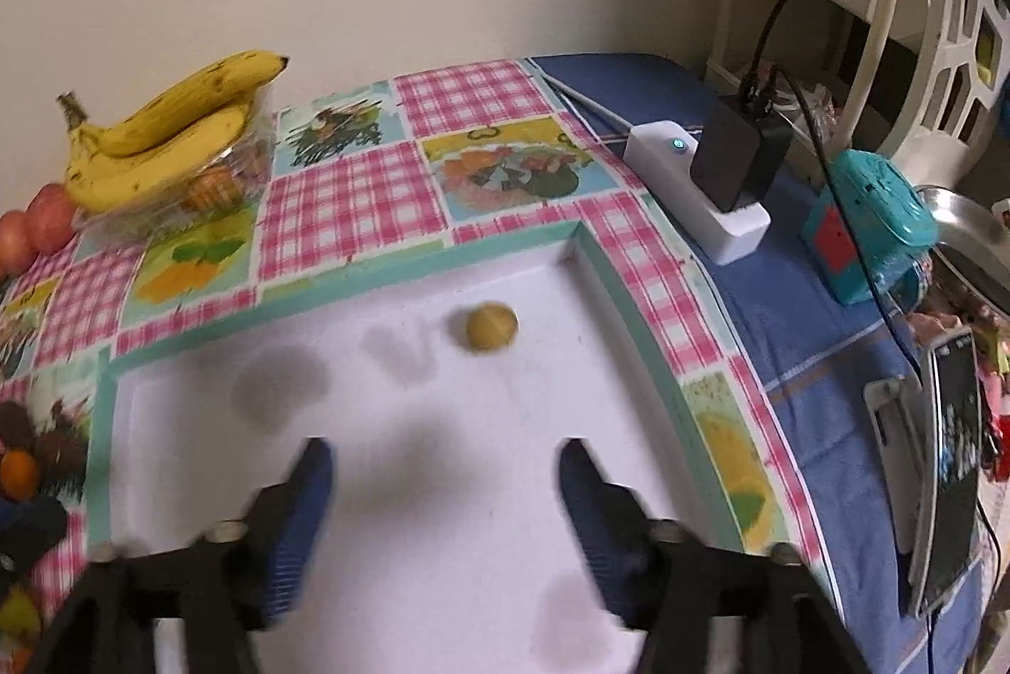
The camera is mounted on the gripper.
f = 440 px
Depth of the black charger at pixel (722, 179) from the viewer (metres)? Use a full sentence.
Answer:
The range from the camera to the black charger at pixel (722, 179) is 0.207 m.
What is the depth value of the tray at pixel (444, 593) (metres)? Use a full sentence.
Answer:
The tray at pixel (444, 593) has a depth from the camera of 0.160 m.
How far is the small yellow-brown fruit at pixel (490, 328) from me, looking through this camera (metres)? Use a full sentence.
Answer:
From the look of it, the small yellow-brown fruit at pixel (490, 328) is 0.207 m from the camera.
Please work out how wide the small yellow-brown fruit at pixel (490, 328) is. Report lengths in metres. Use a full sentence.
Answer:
The small yellow-brown fruit at pixel (490, 328) has a width of 0.026 m.
